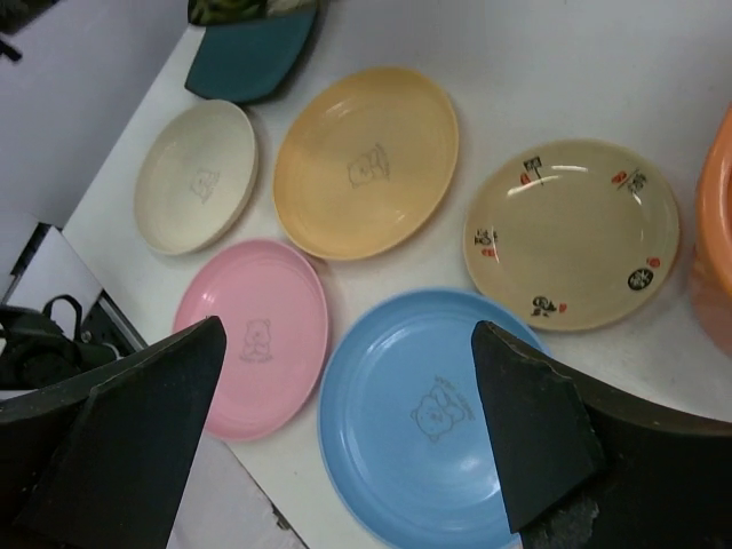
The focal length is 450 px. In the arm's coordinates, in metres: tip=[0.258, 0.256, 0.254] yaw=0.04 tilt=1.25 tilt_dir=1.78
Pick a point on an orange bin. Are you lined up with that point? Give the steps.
Orange bin: at (713, 254)
Spot straight below the gripper: (493, 387)
Gap right in the image ≈ 0.117 m
Gap up in the image ≈ 0.031 m
Image right, in the arm's axes = (cos(yaw), sin(yaw)) = (cos(0.04), sin(0.04)) = (0.999, 0.040)
Image up, in the arm's axes = (-sin(yaw), cos(yaw)) = (-0.040, 0.999)
Move = gap right * image right + gap up * image up = 0.117 * (0.999, 0.040) + 0.031 * (-0.040, 0.999) = (0.116, 0.036) m
New position = tip + move = (0.258, 0.256) + (0.116, 0.036) = (0.374, 0.292) m
Length of the move = sqrt(0.116^2 + 0.036^2) = 0.121 m
Lined up (within 0.02 m)? 0.121 >= 0.02, so no
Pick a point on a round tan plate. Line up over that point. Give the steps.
Round tan plate: at (570, 240)
Spot straight below the gripper: (493, 387)
Gap right in the image ≈ 0.068 m
Gap up in the image ≈ 0.107 m
Image right, in the arm's axes = (cos(yaw), sin(yaw)) = (cos(0.04), sin(0.04)) = (0.999, 0.040)
Image up, in the arm's axes = (-sin(yaw), cos(yaw)) = (-0.040, 0.999)
Move = gap right * image right + gap up * image up = 0.068 * (0.999, 0.040) + 0.107 * (-0.040, 0.999) = (0.064, 0.110) m
New position = tip + move = (0.258, 0.256) + (0.064, 0.110) = (0.322, 0.366) m
Length of the move = sqrt(0.064^2 + 0.110^2) = 0.127 m
Lined up already (within 0.02 m)? 0.127 >= 0.02, so no
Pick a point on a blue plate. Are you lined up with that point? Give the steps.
Blue plate: at (405, 443)
Spot straight below the gripper: (493, 387)
Gap right in the image ≈ -0.074 m
Gap up in the image ≈ -0.042 m
Image right, in the arm's axes = (cos(yaw), sin(yaw)) = (cos(0.04), sin(0.04)) = (0.999, 0.040)
Image up, in the arm's axes = (-sin(yaw), cos(yaw)) = (-0.040, 0.999)
Move = gap right * image right + gap up * image up = -0.074 * (0.999, 0.040) + (-0.042) * (-0.040, 0.999) = (-0.072, -0.045) m
New position = tip + move = (0.258, 0.256) + (-0.072, -0.045) = (0.186, 0.211) m
Length of the move = sqrt((-0.072)^2 + (-0.045)^2) = 0.085 m
Lined up (within 0.02 m)? 0.085 >= 0.02, so no
